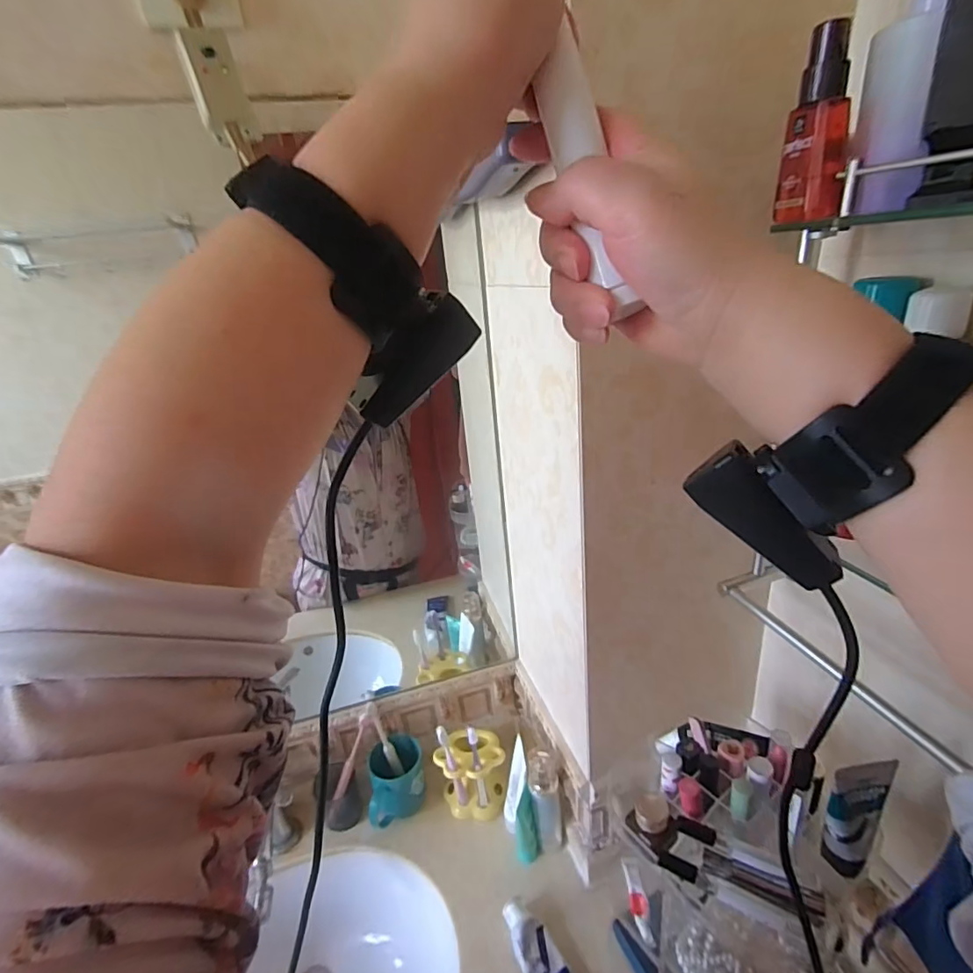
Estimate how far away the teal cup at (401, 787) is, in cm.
79.7
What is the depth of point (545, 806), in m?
0.704
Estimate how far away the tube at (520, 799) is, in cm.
73.4
